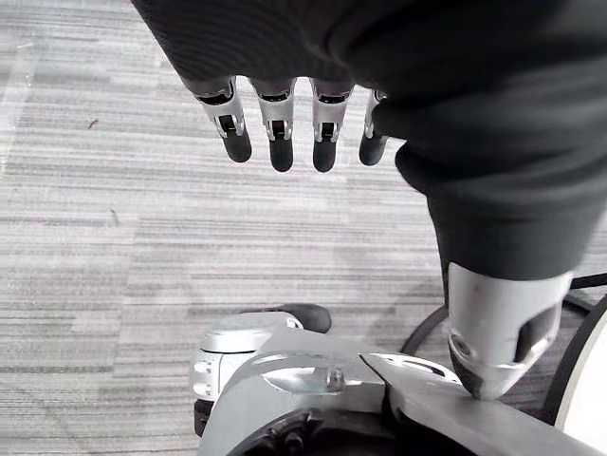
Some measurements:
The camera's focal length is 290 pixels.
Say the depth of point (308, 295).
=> 593 millimeters
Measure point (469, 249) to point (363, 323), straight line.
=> 557 millimeters
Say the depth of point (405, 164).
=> 68 millimeters
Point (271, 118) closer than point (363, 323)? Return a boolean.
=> true
